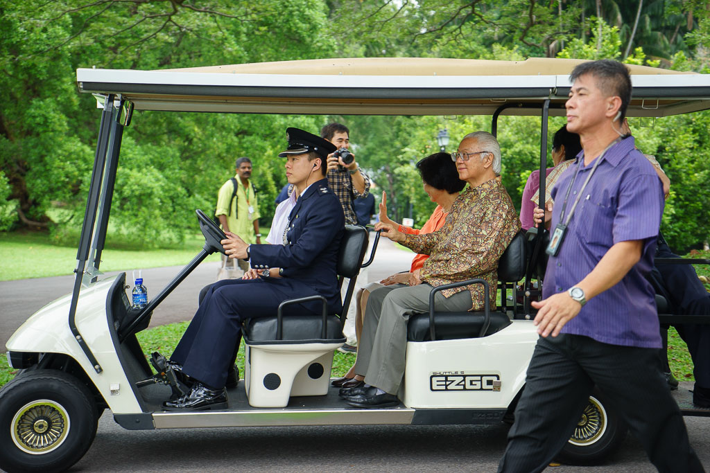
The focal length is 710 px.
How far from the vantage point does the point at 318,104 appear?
4055 mm

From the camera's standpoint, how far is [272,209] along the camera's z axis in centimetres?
3288

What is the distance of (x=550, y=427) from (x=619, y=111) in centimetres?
112

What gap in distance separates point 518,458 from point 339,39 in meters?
11.1

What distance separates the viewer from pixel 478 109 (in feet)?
14.2

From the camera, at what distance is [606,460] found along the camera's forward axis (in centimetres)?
370

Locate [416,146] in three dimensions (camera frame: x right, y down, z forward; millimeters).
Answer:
(2055, -3019, 23672)

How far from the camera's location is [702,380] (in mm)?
3857

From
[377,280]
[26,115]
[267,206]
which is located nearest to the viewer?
[377,280]

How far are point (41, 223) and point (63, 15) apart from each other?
514 inches

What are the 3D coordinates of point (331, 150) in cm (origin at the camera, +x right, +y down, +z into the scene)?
(-14, -50, 412)

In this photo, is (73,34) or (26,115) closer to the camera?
(73,34)

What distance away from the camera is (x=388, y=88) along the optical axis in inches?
139

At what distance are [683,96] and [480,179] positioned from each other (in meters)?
1.10

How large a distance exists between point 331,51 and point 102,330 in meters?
15.6

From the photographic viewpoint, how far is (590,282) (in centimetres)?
222

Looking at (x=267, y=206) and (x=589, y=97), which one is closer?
(x=589, y=97)

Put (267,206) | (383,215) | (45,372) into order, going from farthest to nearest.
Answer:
(267,206), (383,215), (45,372)

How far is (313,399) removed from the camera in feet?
12.4

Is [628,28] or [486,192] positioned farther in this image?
[628,28]

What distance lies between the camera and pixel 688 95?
11.6 feet

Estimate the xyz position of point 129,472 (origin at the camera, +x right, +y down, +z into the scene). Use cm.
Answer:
(-111, 116, 348)

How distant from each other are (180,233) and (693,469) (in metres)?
17.9
